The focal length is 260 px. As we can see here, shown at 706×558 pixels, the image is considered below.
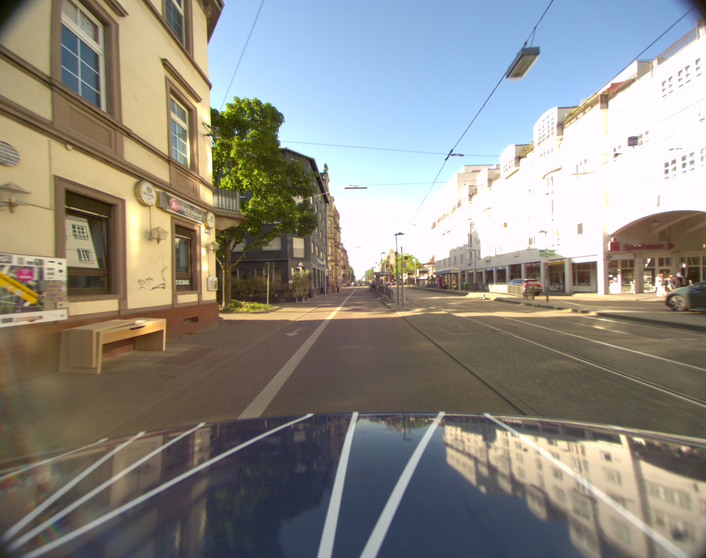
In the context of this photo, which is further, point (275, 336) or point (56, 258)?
point (275, 336)

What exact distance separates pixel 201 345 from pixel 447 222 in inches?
2217

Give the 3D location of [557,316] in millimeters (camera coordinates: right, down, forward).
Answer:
(9015, 1675, 11093)

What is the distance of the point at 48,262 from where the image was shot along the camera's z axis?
14.6 feet

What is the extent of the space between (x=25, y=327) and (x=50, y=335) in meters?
0.67

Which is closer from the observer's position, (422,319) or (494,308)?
(422,319)

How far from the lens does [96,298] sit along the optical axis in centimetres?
540

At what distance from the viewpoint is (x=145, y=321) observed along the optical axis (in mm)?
6265

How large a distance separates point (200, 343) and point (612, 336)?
1195 cm

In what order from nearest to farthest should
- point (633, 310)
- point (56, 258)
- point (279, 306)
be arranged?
1. point (56, 258)
2. point (633, 310)
3. point (279, 306)

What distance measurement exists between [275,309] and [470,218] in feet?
133

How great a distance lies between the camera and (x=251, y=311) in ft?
46.6

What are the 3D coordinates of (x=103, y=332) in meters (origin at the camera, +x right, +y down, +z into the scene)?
(-4.66, 1.01, 4.81)

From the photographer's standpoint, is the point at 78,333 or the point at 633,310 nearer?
the point at 78,333

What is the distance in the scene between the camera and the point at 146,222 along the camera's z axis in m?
6.49

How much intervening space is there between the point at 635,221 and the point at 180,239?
1143 inches

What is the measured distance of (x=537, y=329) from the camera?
853 centimetres

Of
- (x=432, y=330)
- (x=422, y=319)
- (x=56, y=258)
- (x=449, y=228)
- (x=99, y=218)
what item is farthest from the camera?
(x=449, y=228)

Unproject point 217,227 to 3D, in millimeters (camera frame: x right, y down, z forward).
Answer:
(-5065, -1900, 9621)

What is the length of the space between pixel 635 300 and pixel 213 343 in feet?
84.6

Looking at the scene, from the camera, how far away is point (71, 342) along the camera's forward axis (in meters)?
4.26

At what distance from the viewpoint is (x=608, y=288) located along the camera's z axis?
2359 centimetres

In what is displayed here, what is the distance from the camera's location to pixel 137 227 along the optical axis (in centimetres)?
624
